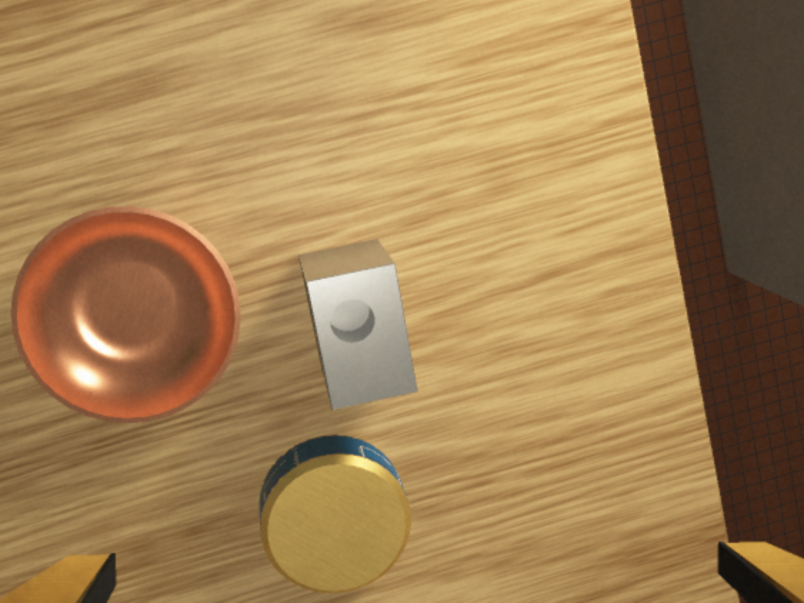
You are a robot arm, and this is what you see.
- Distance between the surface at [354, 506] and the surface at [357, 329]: 4.1 inches
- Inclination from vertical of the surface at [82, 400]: 20°
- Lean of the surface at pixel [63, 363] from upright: 41°
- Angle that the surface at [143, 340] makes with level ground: 0°
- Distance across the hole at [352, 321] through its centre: 0.9 inches
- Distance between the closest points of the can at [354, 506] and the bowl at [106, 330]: 2.5 inches
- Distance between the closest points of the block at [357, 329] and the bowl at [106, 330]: 1.4 inches
